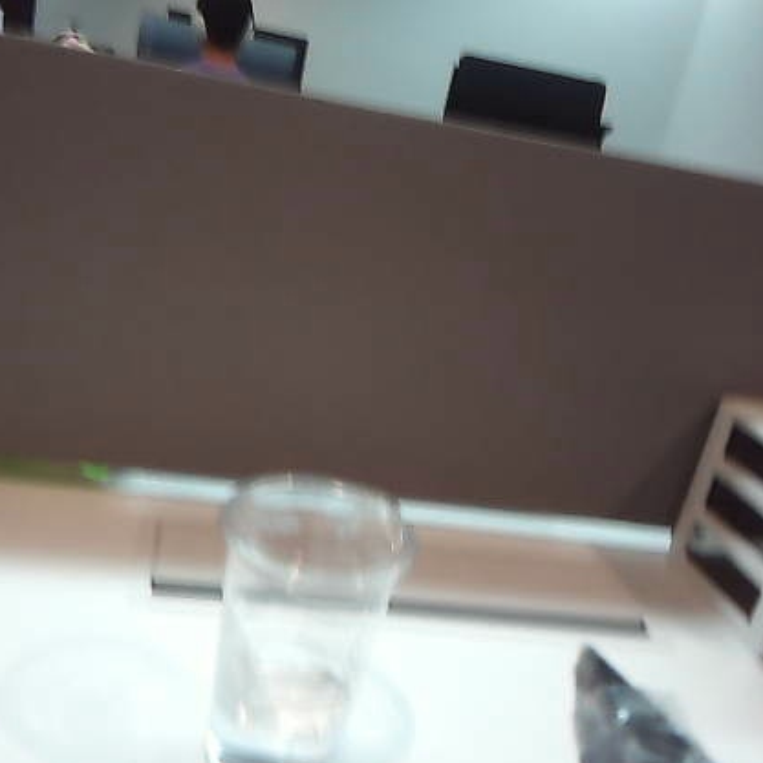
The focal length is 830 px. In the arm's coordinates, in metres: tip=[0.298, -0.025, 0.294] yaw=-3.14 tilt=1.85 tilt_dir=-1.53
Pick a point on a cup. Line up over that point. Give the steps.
Cup: at (302, 634)
Going straight down, the gripper lands: below the picture
Error right in the picture ≈ 0.022 m
Error up in the picture ≈ 0.254 m
Picture right, in the arm's axes = (cos(yaw), sin(yaw)) = (cos(-3.14), sin(-3.14)) = (-1.000, -0.002)
Picture up, in the arm's axes = (-sin(yaw), cos(yaw)) = (0.002, -1.000)
Move = error right × picture right + error up × picture up = 0.022 × (-1.000, -0.002) + 0.254 × (0.002, -1.000) = (-0.021, -0.254) m
New position = tip + move = (0.298, -0.025) + (-0.021, -0.254) = (0.277, -0.279) m
Length of the move = √((-0.021)² + (-0.254)²) = 0.255 m
Lined up before the move (within 0.02 m)? 0.255 ≥ 0.02, so no
